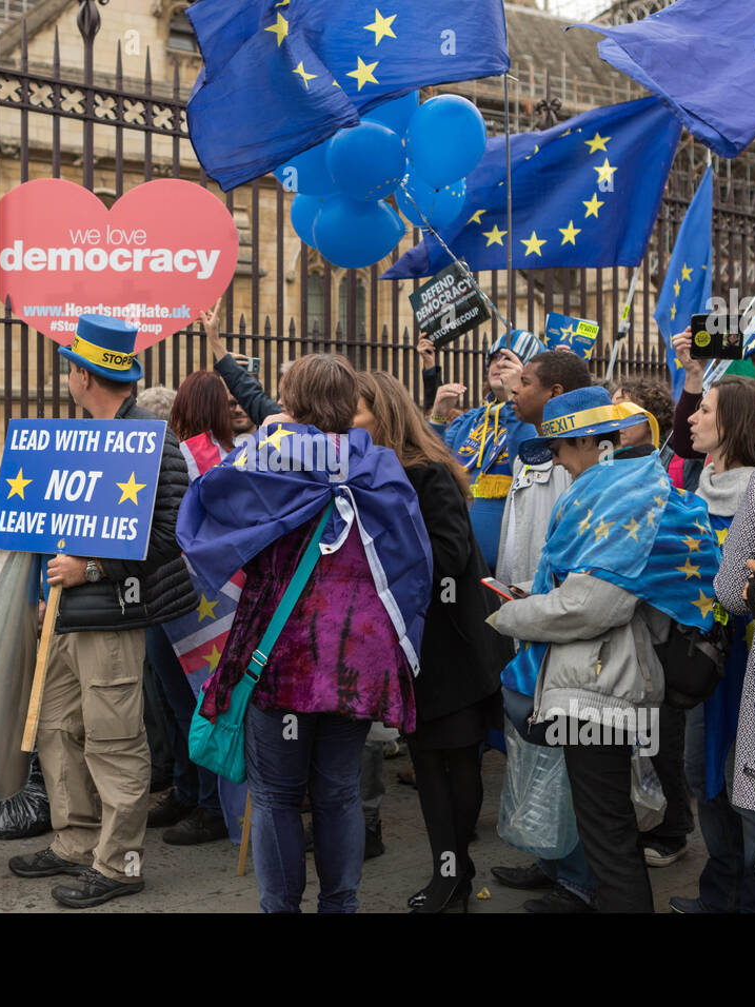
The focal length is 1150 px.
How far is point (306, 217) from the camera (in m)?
6.273
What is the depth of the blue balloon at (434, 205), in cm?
607.0
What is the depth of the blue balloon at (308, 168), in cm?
575.0
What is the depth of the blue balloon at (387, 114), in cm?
595.3
